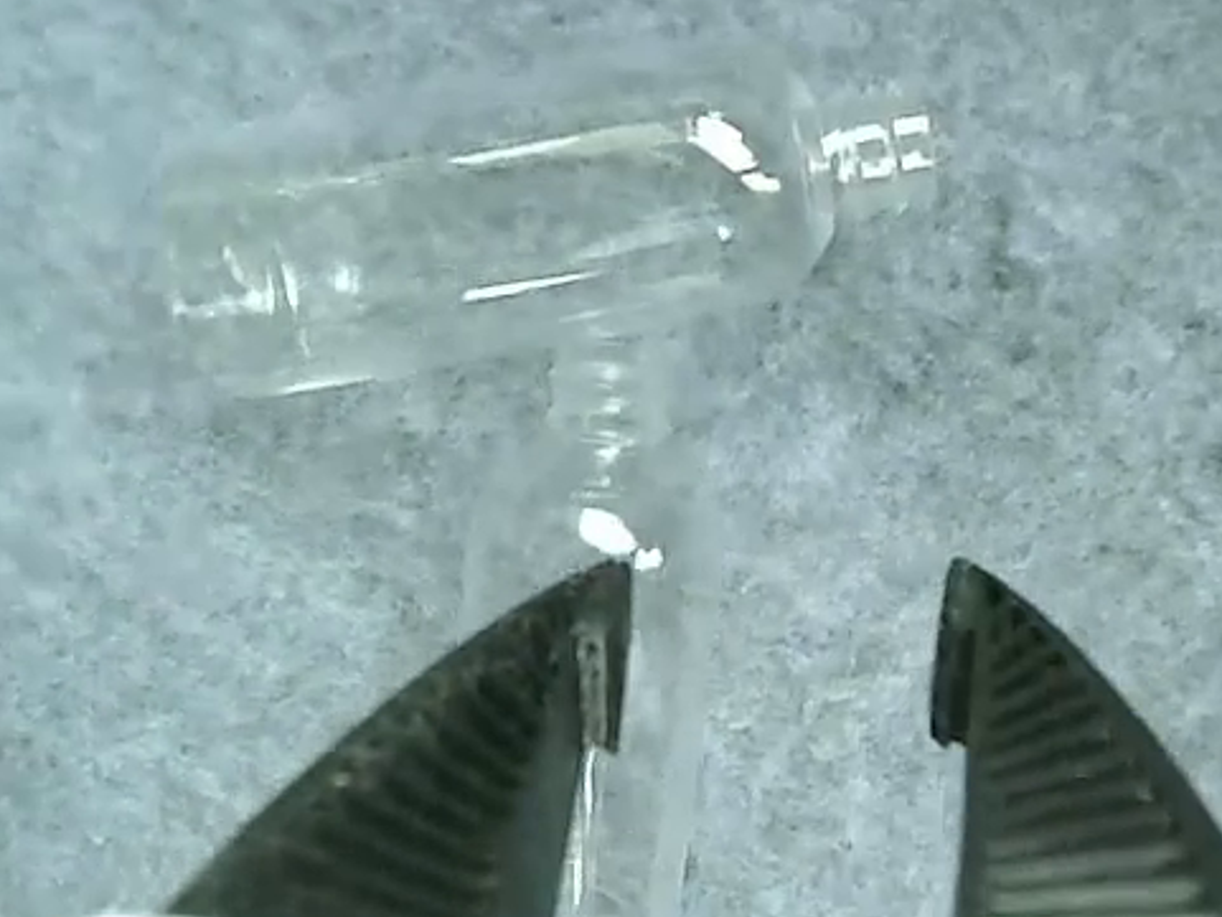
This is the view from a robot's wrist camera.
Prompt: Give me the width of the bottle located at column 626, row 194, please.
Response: 0.044 m

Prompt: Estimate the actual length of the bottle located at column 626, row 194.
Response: 0.133 m

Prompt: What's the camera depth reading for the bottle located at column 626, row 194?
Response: 0.193 m

